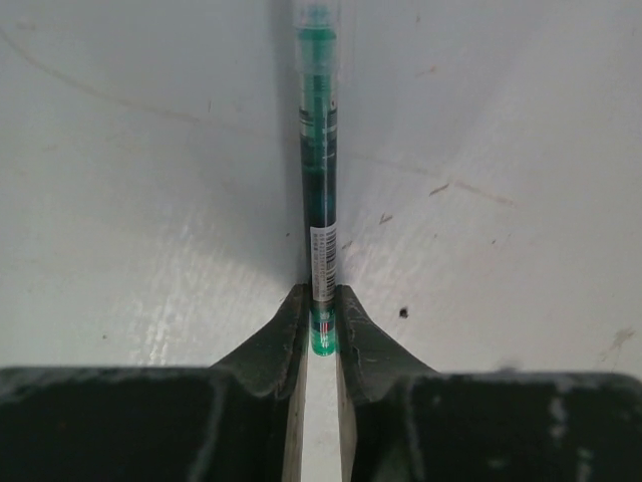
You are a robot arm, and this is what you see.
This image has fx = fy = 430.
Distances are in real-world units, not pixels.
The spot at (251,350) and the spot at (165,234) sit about 6.0cm from each other.
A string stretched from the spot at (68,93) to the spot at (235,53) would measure 4.2cm.
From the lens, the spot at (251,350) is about 8.9cm away.
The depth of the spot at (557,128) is 13.0cm.
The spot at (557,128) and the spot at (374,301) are 8.4cm apart.
